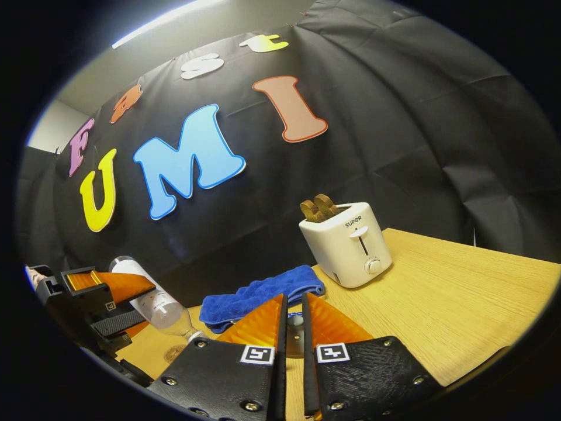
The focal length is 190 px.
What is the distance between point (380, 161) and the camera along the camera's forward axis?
528mm

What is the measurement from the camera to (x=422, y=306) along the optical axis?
0.162 m

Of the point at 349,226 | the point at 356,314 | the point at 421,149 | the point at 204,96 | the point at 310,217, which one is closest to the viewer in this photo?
the point at 356,314

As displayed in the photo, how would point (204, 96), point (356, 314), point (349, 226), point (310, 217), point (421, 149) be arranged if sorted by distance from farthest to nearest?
point (204, 96), point (421, 149), point (310, 217), point (349, 226), point (356, 314)

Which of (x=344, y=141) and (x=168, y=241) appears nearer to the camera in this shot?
(x=168, y=241)

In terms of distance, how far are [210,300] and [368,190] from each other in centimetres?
60.4

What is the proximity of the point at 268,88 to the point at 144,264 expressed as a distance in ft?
2.650

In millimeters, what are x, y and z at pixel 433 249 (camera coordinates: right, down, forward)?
(306, 88, 275)

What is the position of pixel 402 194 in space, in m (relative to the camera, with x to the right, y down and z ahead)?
(0.402, -0.064, 0.519)

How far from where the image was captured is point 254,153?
512mm

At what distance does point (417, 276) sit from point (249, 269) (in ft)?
1.400

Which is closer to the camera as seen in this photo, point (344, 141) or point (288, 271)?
point (288, 271)

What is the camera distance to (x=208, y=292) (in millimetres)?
504

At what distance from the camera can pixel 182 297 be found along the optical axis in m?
0.501

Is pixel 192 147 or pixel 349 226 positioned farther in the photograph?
pixel 192 147

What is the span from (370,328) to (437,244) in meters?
0.255

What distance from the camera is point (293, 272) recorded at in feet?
1.514

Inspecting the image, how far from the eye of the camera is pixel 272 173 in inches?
20.28

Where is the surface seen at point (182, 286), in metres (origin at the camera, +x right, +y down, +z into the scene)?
(-0.323, 0.275, 0.498)

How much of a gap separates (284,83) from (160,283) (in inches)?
35.76

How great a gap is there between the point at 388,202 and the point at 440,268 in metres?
0.364

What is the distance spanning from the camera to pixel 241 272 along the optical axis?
506 millimetres

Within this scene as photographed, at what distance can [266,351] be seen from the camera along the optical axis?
5.9cm
